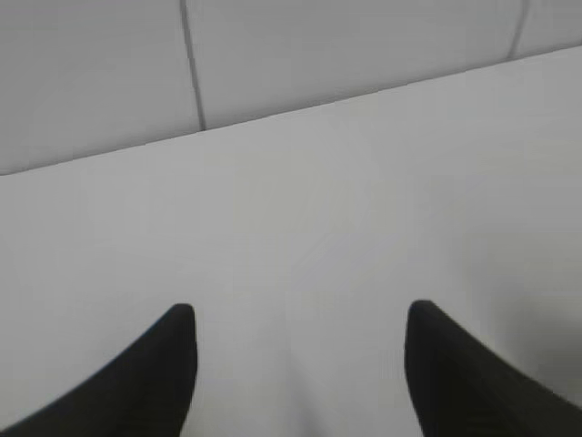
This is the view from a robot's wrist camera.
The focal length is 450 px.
what is distance of the point at (400, 241) to the camera 32.4 cm, roughly.
Which of the point at (431, 389) and the point at (517, 184) is at the greater distance from the camera? The point at (517, 184), by depth.
How far from the camera would you say the point at (461, 191) is? About 36.3 cm.
Guess how far the point at (499, 130) is from the lens. 43.0 cm from the camera.
What's the depth to the point at (474, 129)? Maybe 43.4 cm.
